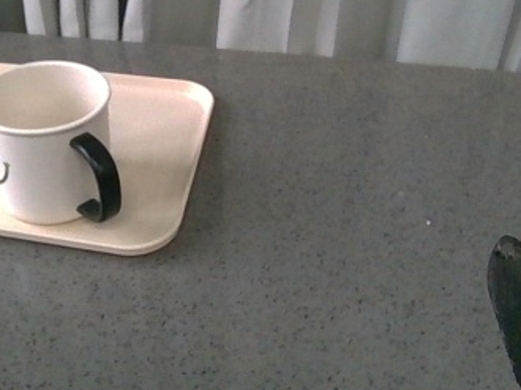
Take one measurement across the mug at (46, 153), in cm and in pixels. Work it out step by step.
True size ≈ 12.0 cm
Endpoints: (38, 62), (53, 224)
Apparent size = √((53 − 38)² + (224 − 62)²) = 163 px
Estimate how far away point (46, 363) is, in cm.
35.3
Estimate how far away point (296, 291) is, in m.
0.40
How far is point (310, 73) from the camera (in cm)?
63.8
